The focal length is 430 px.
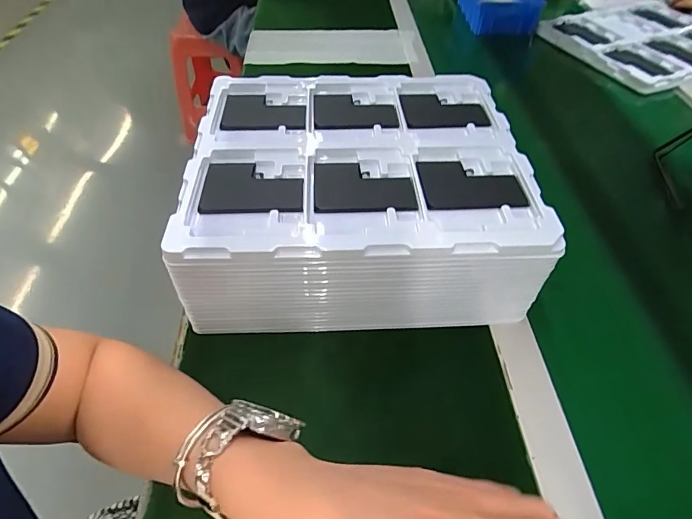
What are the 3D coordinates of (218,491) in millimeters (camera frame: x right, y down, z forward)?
(-66, 121, 224)

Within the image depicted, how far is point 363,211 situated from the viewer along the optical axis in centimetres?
37.7

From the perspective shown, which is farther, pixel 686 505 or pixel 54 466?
pixel 686 505

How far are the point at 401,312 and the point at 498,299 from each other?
0.088 metres

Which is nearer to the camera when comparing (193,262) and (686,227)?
(193,262)

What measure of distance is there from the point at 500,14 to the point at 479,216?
2.283 feet

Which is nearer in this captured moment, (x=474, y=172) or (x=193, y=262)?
(x=193, y=262)

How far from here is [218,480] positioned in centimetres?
22.5

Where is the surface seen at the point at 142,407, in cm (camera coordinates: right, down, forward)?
(-14.5, 10.6, 30.8)

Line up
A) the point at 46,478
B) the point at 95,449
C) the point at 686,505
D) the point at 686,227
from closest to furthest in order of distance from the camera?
the point at 95,449 < the point at 46,478 < the point at 686,505 < the point at 686,227

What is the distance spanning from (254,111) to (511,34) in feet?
2.163

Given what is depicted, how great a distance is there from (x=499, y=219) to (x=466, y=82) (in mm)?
232

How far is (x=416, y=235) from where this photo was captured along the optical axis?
34.5 cm

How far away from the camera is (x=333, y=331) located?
16.45 inches

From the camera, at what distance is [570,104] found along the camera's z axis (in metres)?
0.892

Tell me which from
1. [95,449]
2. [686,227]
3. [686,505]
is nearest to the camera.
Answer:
[95,449]

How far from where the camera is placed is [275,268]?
1.128ft

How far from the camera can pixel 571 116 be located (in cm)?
89.8

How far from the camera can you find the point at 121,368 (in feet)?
1.049

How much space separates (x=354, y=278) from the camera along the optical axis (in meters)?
0.357

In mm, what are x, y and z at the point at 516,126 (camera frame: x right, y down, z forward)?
(434, -337, 1097)

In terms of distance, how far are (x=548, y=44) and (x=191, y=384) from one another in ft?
3.092

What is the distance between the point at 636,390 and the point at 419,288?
1.116 feet
